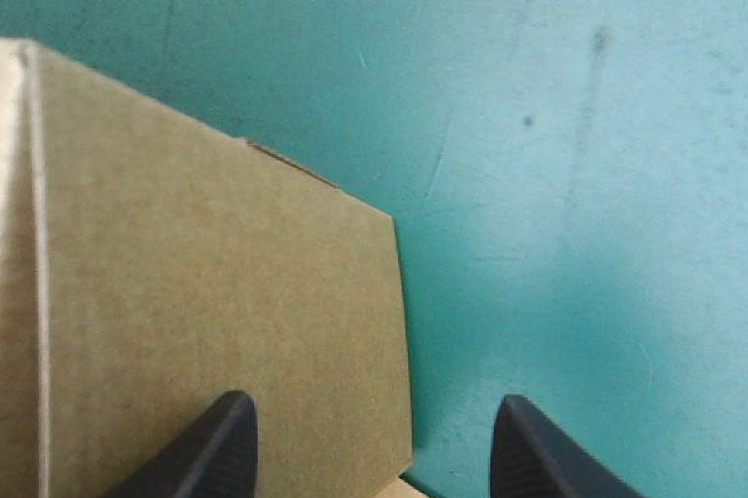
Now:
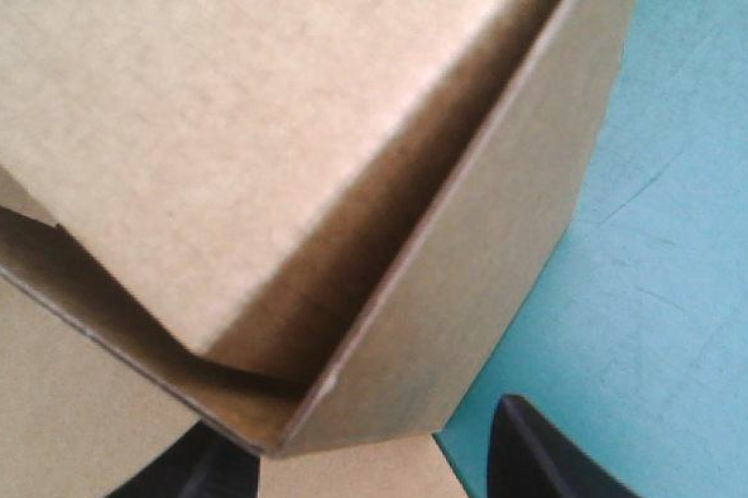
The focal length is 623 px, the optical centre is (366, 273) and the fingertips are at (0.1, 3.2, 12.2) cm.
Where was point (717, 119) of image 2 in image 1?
[464, 76]
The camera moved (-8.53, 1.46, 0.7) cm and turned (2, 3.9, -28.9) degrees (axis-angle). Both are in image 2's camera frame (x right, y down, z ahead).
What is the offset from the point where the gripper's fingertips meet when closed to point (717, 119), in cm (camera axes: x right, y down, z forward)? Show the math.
In image 1: (464, 76)
Lens distortion: small
Without the rotation = (464, 76) rotated by (-2, -3.9, 28.9) degrees = (498, 161)
Shift in x = 498 − 717 = -219 px
Pixels from centre = 498 − 366 = 132 px
Depth = (focal length × move right − pixels from centre × move ahead) / shift = (623 × (-8.53) − 132 × 0.7) / (-219) = (-5314.19 − 92.4) / (-219) = -5406.59 / (-219) = 24.7 cm
Right of the camera ≈ 13.7 cm
Down from the camera ≈ -6.1 cm
Offset = (right, down, depth) − fingertips = (13.7, -6.1, 24.7) − (0.1, 3.2, 12.2) = (13.6, -9.3, 12.5) cm
Between the fingers? no
